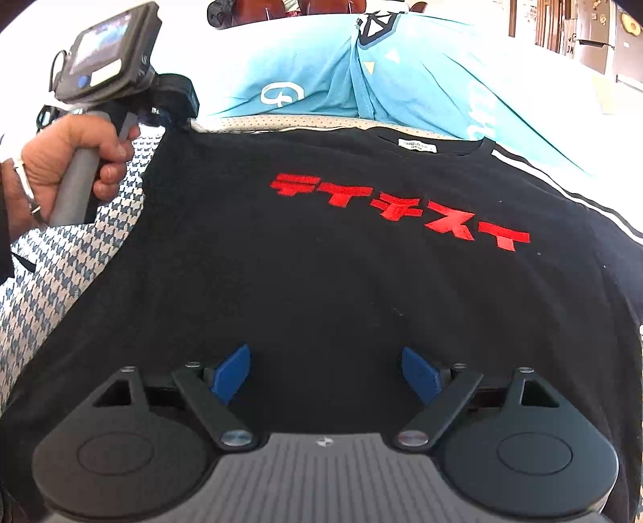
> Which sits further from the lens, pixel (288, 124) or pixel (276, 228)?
pixel (288, 124)
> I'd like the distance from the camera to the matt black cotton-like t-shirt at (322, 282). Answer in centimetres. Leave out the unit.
18.5
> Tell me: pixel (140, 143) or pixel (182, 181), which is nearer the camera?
pixel (182, 181)
